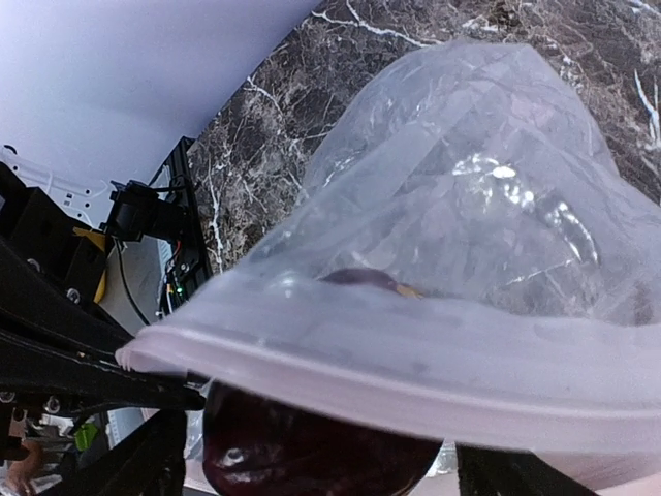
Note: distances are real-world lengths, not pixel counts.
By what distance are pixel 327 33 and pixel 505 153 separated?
35.0 centimetres

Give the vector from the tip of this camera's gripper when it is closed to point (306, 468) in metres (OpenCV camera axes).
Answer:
(-0.005, 0.013, -0.003)

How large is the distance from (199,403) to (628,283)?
0.272 m

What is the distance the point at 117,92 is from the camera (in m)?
0.533

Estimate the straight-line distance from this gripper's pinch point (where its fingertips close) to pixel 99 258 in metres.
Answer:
0.115

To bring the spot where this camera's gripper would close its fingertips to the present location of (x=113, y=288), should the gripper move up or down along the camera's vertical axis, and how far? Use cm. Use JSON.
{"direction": "down", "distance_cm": 4.2}

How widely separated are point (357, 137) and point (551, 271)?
9.29 inches

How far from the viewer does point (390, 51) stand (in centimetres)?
38.0

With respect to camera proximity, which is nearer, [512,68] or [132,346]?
[132,346]

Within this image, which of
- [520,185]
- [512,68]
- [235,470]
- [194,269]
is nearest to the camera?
[235,470]

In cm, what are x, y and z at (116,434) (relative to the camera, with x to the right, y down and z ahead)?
(-45.0, 40.7, 61.4)

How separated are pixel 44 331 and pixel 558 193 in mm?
299

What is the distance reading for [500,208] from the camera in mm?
253

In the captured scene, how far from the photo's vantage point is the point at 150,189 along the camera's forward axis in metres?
0.478

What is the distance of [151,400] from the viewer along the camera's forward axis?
0.223ft

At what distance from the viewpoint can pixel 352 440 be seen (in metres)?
0.095

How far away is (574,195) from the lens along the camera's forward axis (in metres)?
0.217

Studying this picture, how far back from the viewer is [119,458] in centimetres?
6.1

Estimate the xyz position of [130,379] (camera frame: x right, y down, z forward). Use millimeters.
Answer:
(-42, 29, 67)

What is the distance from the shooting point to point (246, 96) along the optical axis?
552 mm

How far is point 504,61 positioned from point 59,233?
36.9 cm

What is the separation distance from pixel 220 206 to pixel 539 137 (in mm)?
429

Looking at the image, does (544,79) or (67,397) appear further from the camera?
(544,79)

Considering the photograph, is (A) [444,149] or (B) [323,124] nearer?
(A) [444,149]

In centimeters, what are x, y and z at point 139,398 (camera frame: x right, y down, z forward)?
(-4.0, 3.3, 6.7)

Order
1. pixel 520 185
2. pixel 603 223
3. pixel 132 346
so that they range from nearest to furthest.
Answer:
pixel 132 346 → pixel 603 223 → pixel 520 185

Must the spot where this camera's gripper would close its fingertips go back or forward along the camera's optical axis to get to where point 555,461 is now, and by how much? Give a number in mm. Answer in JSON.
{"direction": "forward", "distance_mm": 94}
